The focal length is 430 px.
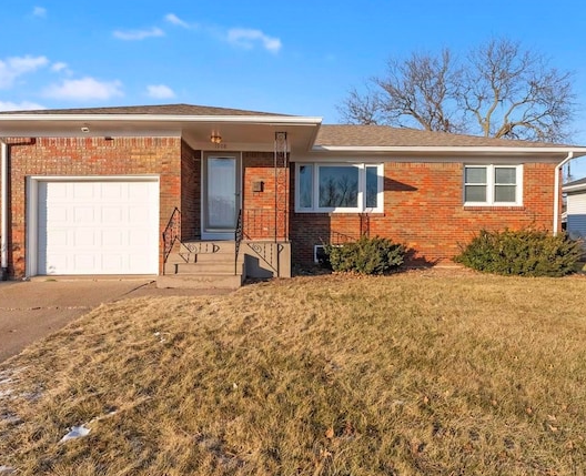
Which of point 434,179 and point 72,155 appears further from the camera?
point 434,179

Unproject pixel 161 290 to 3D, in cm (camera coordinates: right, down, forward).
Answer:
(-234, 93, 756)

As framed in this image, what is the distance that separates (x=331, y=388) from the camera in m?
3.55

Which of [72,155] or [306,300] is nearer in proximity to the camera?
[306,300]

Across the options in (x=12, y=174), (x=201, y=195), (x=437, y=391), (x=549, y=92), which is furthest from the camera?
(x=549, y=92)

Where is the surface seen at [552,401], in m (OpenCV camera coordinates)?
(2.00, 1.26, 3.49)

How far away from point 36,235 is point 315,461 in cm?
865

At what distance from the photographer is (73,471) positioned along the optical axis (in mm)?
2292

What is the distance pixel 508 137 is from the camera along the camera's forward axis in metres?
30.4

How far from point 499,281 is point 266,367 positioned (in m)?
7.04

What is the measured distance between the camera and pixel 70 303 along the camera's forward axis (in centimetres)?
640

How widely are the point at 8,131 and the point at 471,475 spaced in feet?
32.7

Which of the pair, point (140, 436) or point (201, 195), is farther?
point (201, 195)

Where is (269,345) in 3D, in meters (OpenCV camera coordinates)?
(-0.26, 1.13, 4.54)

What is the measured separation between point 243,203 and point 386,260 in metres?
3.71

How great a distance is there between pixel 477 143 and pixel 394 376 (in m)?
9.71

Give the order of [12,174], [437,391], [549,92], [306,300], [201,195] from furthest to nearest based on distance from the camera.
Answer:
[549,92] → [201,195] → [12,174] → [306,300] → [437,391]

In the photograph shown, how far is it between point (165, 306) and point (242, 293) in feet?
4.86

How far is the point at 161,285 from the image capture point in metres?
7.81

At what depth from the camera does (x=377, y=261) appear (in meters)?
9.81

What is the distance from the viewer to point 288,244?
9.28 metres

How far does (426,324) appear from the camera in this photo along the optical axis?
18.2ft

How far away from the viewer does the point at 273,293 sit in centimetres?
725
